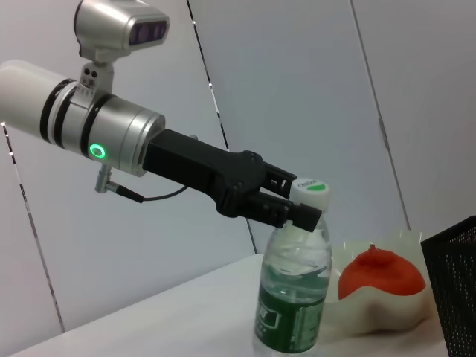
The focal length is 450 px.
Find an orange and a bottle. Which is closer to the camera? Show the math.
Orange: at (379, 274), depth ~ 45.8 cm
Bottle: at (291, 298), depth ~ 37.4 cm
Comparison: 37.4 < 45.8
Closer to the camera: bottle
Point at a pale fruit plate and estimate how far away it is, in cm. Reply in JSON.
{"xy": [390, 316], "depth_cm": 43.4}
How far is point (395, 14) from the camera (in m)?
0.58
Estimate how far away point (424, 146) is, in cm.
59.2
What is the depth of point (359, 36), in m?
0.63
